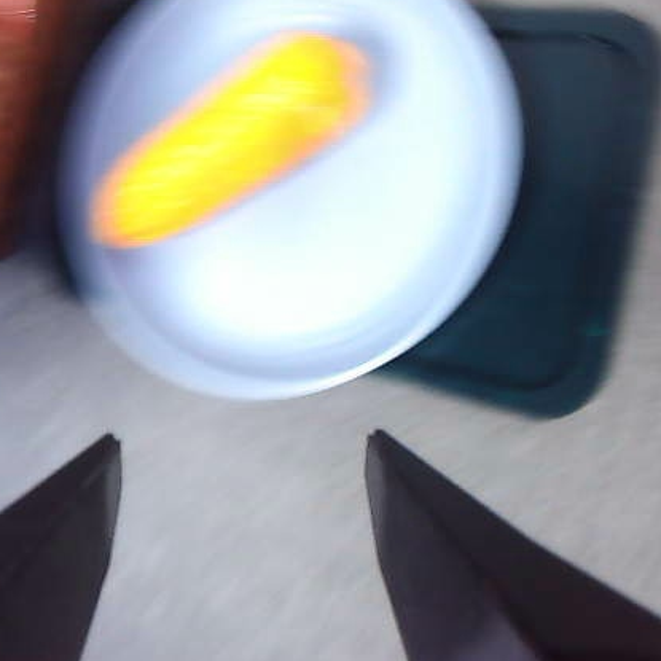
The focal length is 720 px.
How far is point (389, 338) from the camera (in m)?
0.284
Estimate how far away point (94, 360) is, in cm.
36.6
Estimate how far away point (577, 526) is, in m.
0.270
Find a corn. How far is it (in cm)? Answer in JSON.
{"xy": [230, 139], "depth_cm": 30.2}
